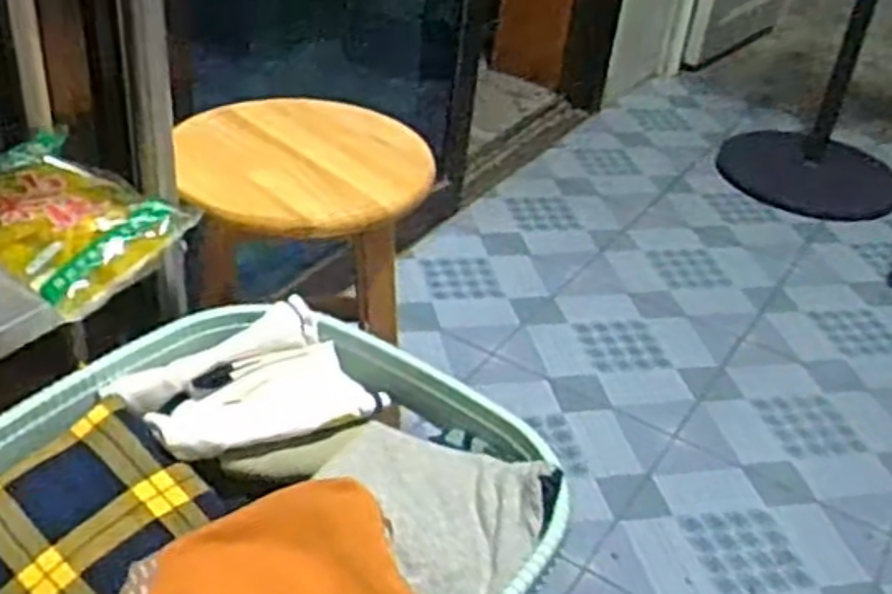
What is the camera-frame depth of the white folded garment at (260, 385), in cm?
81.6
